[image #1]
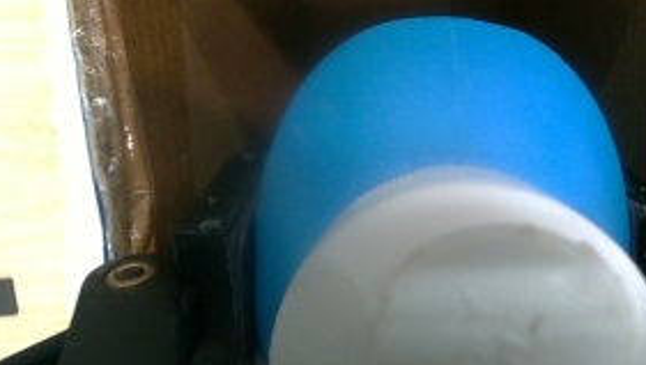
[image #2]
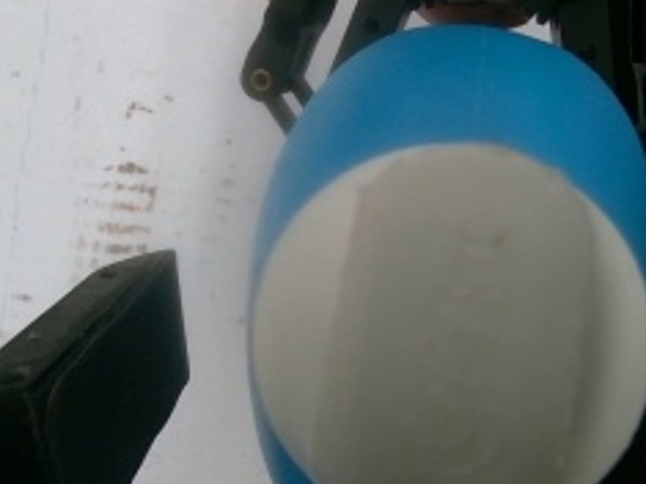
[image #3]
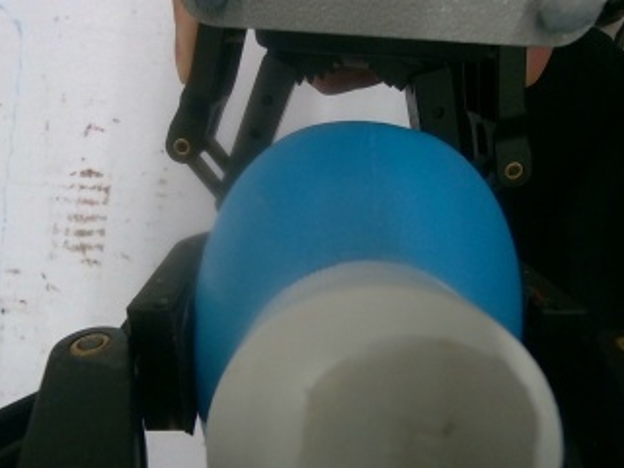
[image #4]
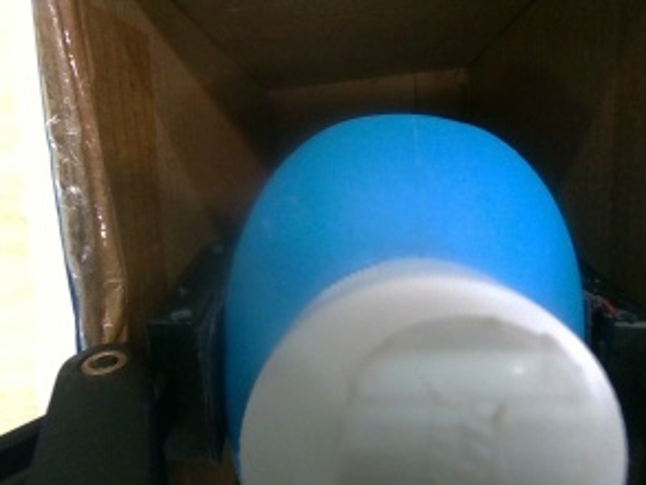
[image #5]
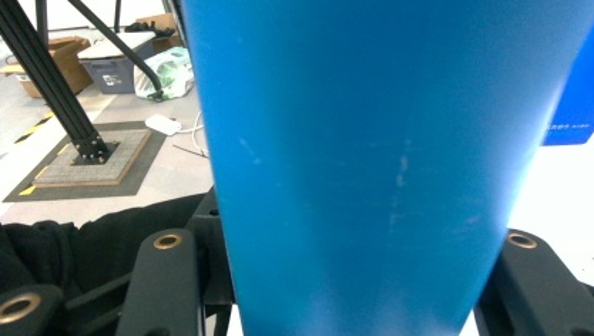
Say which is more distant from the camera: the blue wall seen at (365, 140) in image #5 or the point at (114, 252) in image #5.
point at (114, 252) in image #5
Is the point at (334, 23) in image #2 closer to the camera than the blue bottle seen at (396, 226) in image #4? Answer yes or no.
No
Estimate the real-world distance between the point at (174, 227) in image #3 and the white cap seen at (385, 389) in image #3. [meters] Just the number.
0.289
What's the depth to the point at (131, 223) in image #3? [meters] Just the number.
0.313
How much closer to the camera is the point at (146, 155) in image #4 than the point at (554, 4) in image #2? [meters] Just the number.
0.023
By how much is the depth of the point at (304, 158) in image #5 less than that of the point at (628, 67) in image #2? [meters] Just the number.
0.077
